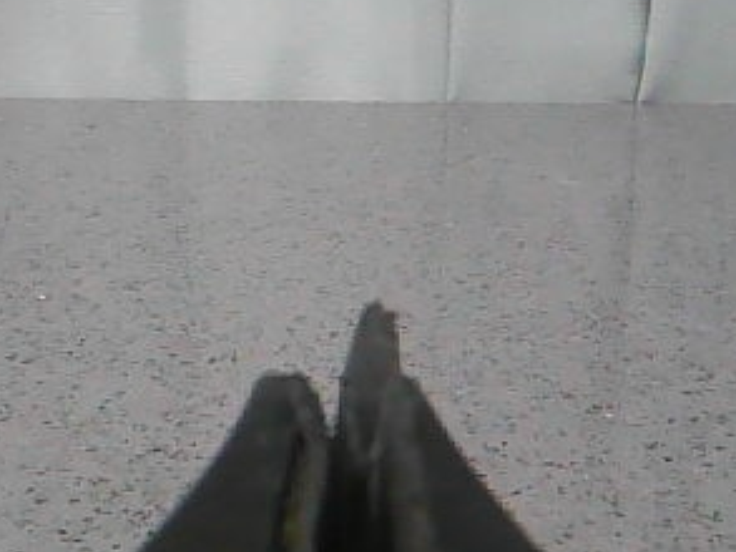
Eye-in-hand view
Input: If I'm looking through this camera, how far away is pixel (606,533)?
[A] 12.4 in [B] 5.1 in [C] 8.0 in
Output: A
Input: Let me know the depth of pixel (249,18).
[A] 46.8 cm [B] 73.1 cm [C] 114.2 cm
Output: B
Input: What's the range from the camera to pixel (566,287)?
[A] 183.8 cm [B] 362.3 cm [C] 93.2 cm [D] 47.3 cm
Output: D
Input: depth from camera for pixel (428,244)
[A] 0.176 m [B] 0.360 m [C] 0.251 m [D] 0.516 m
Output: D
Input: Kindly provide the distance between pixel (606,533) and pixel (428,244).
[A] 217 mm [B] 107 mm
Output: A
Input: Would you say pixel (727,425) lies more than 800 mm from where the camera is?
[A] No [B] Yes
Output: A
